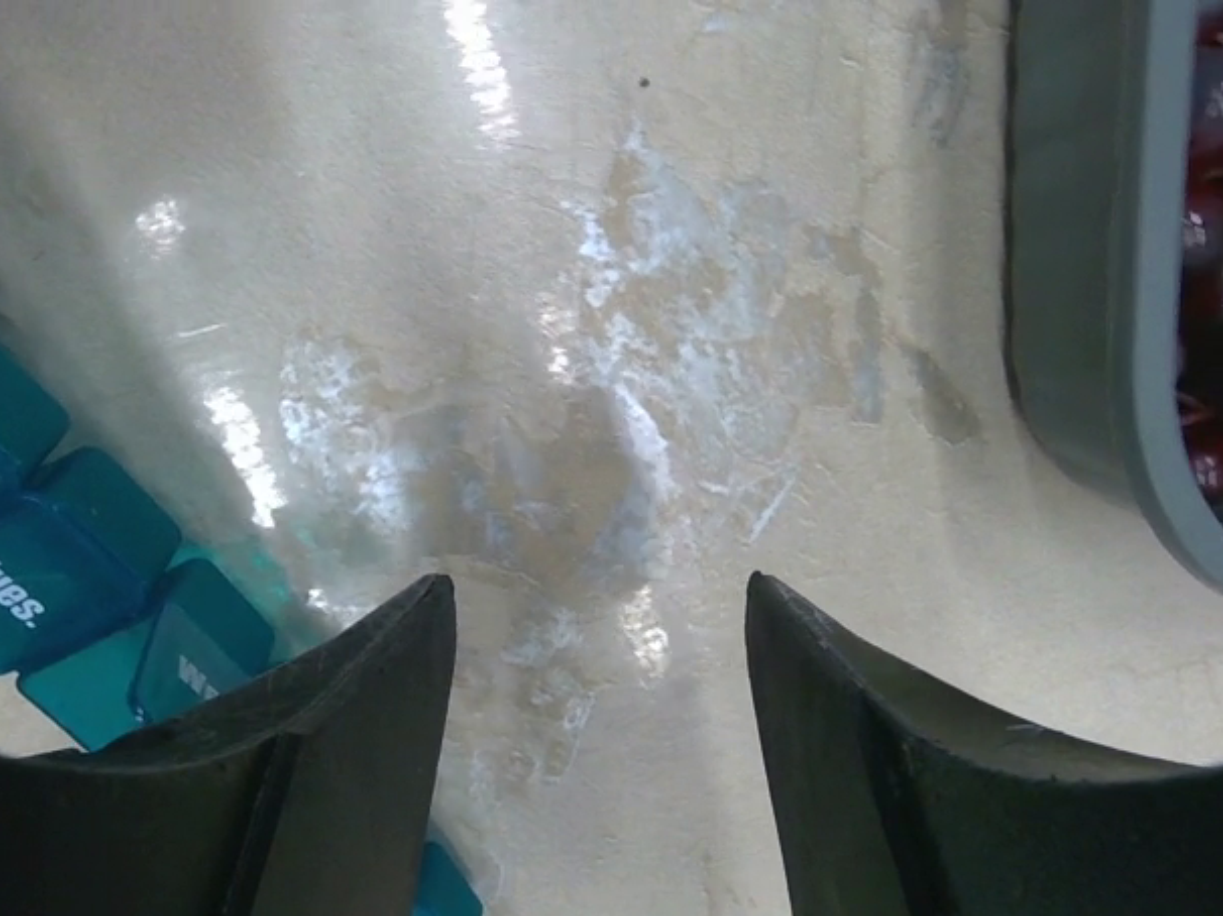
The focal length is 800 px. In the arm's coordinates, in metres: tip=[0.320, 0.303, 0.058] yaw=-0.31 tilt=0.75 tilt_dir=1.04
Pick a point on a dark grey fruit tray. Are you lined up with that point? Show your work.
Dark grey fruit tray: at (1076, 263)
Where the gripper would land, going straight down: (564, 543)
Error right in the image ≈ 0.099 m
Error up in the image ≈ 0.063 m
Image right, in the arm's axes = (cos(yaw), sin(yaw)) = (cos(-0.31), sin(-0.31)) = (0.952, -0.305)
Image up, in the arm's axes = (-sin(yaw), cos(yaw)) = (0.305, 0.952)
Move = error right × image right + error up × image up = 0.099 × (0.952, -0.305) + 0.063 × (0.305, 0.952) = (0.113, 0.030) m
Goal = tip + move = (0.320, 0.303) + (0.113, 0.030) = (0.433, 0.333) m
Distance to move = √(0.113² + 0.030²) = 0.117 m
Lined up (within 0.02 m)? 0.117 ≥ 0.02, so no
